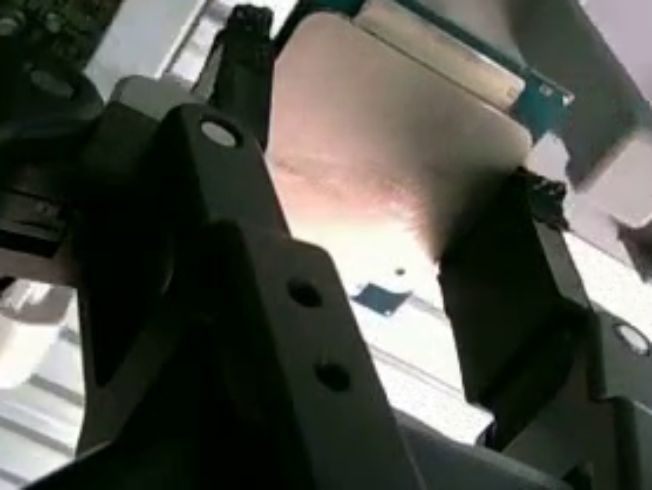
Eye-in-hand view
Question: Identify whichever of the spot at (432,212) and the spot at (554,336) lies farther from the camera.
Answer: the spot at (432,212)

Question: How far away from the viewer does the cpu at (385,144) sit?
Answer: ~0.145m

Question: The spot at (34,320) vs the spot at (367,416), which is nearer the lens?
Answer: the spot at (367,416)

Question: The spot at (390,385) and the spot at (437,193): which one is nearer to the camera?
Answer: the spot at (437,193)

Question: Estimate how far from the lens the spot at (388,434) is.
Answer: ~0.076m

